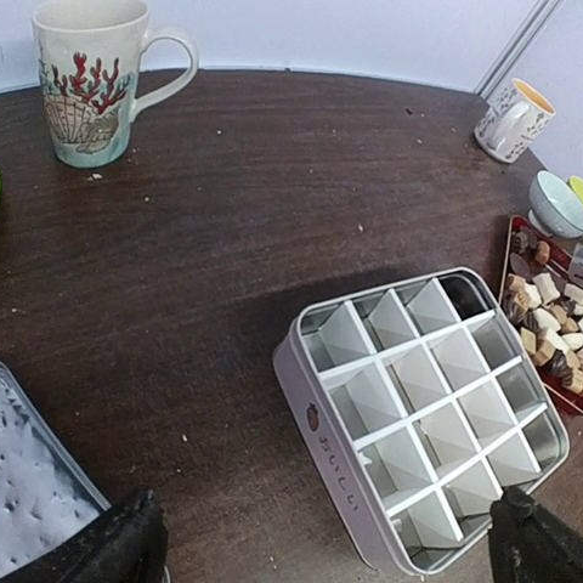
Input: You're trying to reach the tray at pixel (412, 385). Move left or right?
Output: right
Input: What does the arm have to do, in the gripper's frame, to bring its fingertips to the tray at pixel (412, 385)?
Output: 0.064 m right, 0.093 m down and 0.185 m forward
